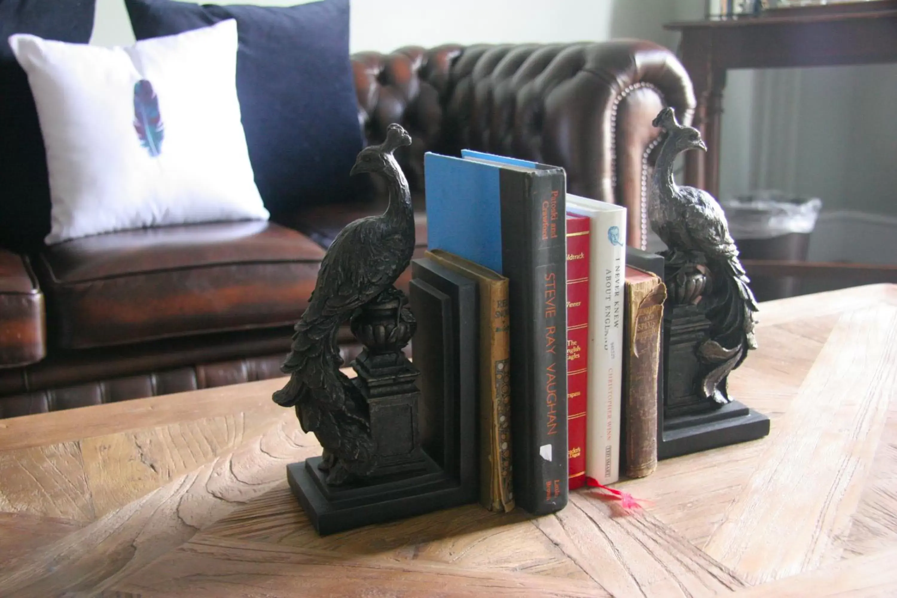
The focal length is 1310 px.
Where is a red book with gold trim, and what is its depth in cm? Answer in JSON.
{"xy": [578, 341], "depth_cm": 107.0}
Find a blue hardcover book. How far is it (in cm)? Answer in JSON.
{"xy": [535, 273], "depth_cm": 101.1}
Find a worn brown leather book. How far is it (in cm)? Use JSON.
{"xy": [491, 380], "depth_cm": 104.2}
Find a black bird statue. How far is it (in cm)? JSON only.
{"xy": [335, 305], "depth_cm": 102.5}
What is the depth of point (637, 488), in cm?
109.3
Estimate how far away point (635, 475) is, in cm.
110.8
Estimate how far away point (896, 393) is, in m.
1.274
